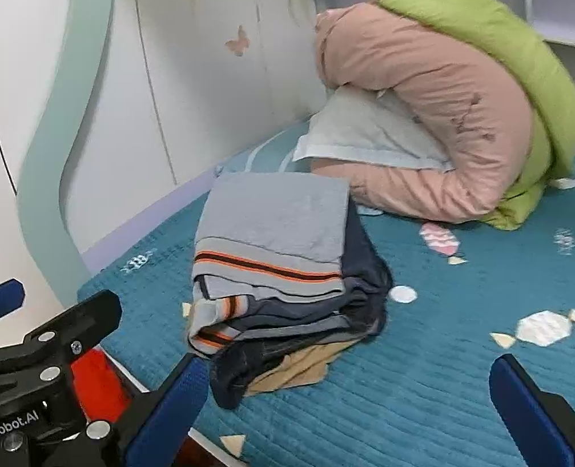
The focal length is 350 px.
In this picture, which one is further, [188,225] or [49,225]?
[188,225]

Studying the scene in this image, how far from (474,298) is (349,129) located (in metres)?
0.451

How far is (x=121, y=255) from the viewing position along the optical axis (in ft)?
2.652

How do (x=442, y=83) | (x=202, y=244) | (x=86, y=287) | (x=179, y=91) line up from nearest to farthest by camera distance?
(x=202, y=244) → (x=442, y=83) → (x=86, y=287) → (x=179, y=91)

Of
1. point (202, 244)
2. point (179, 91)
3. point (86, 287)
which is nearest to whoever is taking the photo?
point (202, 244)

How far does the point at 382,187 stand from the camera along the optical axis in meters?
0.720

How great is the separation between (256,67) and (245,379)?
3.071 ft

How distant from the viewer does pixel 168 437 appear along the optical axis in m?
0.086

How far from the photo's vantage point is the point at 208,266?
16.15 inches

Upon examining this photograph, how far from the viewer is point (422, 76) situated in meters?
0.603

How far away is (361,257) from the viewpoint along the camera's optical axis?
48.1 centimetres

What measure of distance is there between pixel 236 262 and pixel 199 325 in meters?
0.093

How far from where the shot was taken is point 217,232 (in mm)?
456

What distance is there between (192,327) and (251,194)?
0.801 ft

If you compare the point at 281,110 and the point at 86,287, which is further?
the point at 281,110

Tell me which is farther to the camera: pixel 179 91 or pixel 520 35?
pixel 179 91

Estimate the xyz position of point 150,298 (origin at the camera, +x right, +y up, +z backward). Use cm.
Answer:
(-27.8, -12.4, -65.5)

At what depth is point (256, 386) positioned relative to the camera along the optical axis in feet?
1.428

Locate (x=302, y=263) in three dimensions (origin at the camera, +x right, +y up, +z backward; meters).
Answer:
(0.020, -0.039, -0.459)

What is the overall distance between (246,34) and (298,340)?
0.926 metres

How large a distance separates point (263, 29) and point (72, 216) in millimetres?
786

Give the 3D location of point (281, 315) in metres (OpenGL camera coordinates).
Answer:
(-0.009, -0.097, -0.408)

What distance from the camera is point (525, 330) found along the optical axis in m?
0.422
